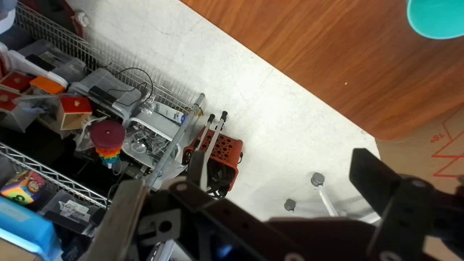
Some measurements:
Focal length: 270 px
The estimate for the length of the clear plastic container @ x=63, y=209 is 15.0 centimeters.
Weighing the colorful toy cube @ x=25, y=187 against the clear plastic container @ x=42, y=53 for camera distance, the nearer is the colorful toy cube.
